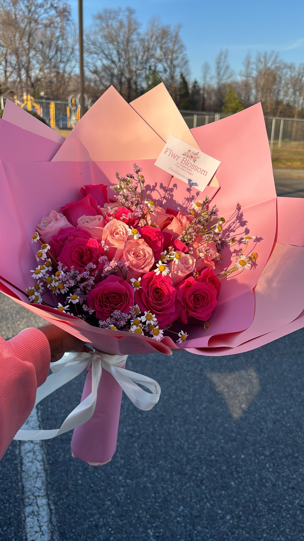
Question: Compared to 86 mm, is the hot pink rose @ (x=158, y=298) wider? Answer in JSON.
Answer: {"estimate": false}

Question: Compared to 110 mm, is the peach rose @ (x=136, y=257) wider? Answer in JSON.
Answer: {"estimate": false}

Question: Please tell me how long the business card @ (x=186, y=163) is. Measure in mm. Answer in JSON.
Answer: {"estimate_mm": 93}

